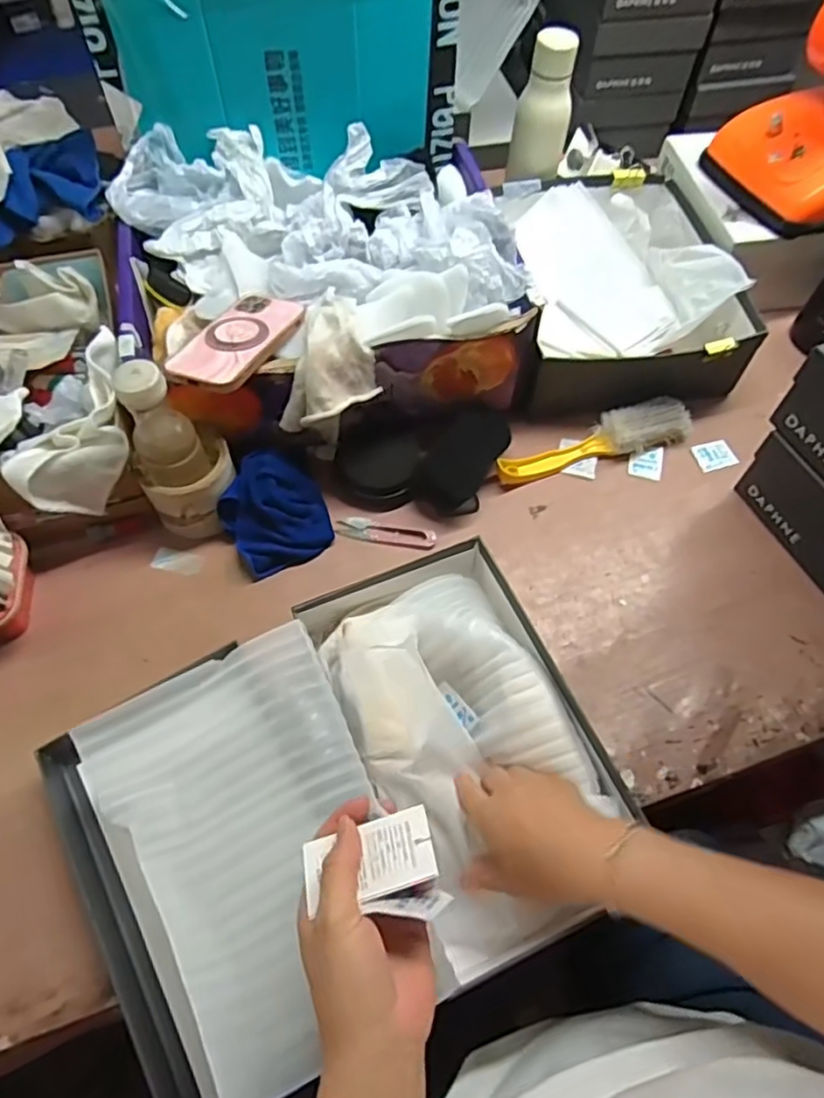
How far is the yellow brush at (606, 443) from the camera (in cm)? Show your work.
Edges: (496, 467), (690, 415)
Real size parallel to the image plane ≈ 22.3 cm
Size in pixels = √((690 - 496)² + (467 - 415)²) = 201 px
Focal length ≈ 660 px
Depth = focal length × real size / size in pixels = 660 × 22.3 / 201 = 73.2 cm
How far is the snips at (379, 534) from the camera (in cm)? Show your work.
Edges: (334, 524), (436, 543)
Real size parallel to the image plane ≈ 10.8 cm
Size in pixels = √((436 - 334)² + (543 - 524)²) = 104 px
Depth = focal length × real size / size in pixels = 660 × 10.8 / 104 = 68.5 cm
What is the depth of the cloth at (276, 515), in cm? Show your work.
Edges: (245, 455), (299, 565)
Real size parallel to the image plane ≈ 12.4 cm
Size in pixels = √((299 - 245)² + (565 - 455)²) = 123 px
Depth = focal length × real size / size in pixels = 660 × 12.4 / 123 = 66.5 cm
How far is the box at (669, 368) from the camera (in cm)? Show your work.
Edges: (690, 210), (530, 419)
Real size parallel to the image plane ≈ 32.0 cm
Size in pixels = √((690 - 530)² + (419 - 210)²) = 263 px
Depth = focal length × real size / size in pixels = 660 × 32.0 / 263 = 80.3 cm
